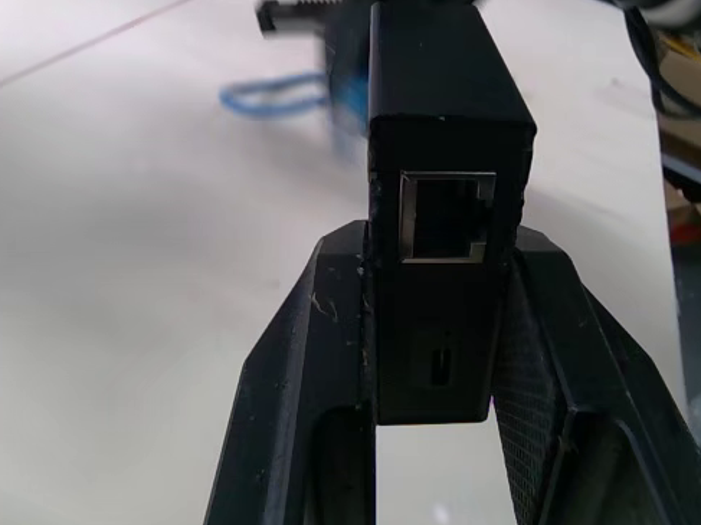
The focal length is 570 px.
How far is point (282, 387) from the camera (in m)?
0.062
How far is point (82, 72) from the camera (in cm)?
30.4
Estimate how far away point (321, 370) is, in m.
0.061
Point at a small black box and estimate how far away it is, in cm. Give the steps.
Location: (441, 206)
Edges: (370, 212), (520, 212)
Size in pixels = 520 - 370 = 150 px
True size ≈ 2.0 cm
Distance from the camera = focal length · true size / size in pixels = 570 · 2.0 / 150 = 7.6 cm
